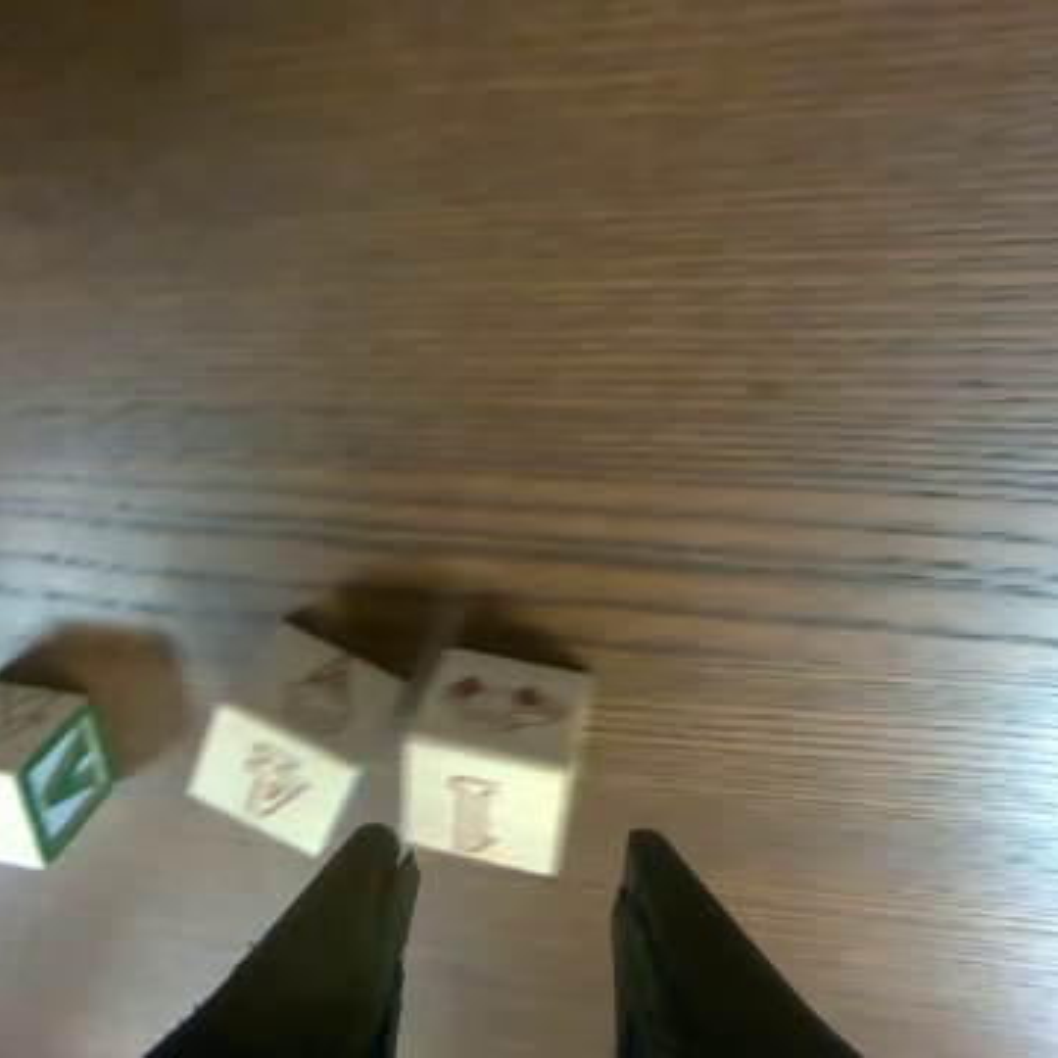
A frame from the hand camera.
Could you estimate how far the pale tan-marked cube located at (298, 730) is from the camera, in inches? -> roughly 7.2 inches
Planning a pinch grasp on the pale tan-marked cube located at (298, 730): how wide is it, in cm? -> roughly 3.0 centimeters
